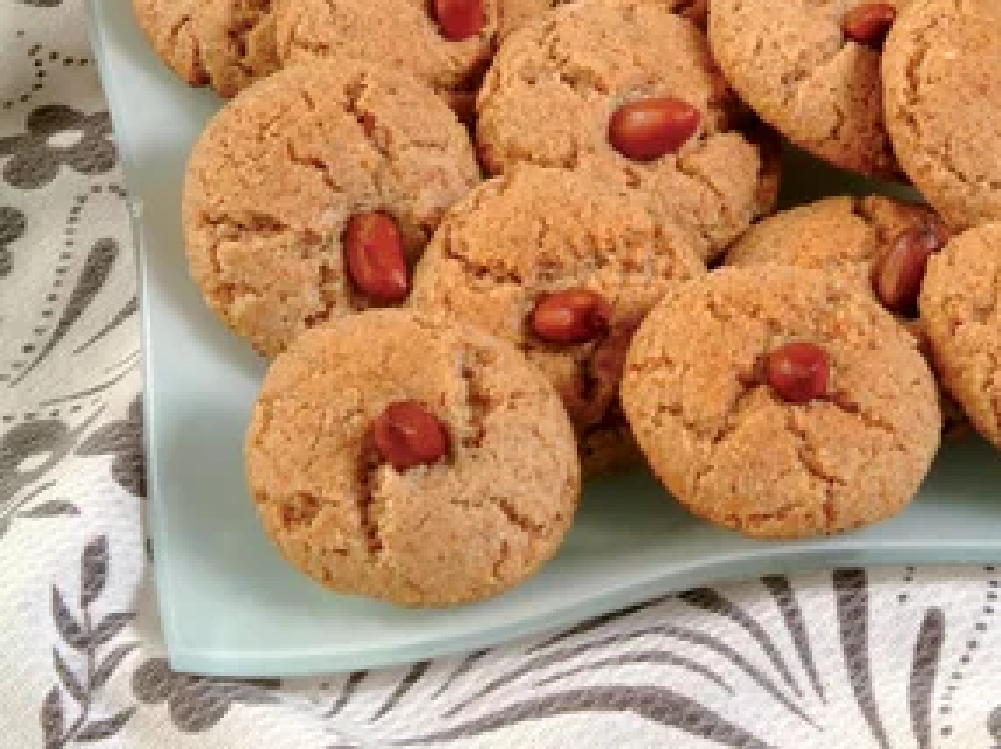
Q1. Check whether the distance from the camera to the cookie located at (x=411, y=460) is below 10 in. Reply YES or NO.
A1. NO

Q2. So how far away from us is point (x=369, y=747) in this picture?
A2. 65.5 cm

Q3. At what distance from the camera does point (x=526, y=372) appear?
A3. 67.1 cm

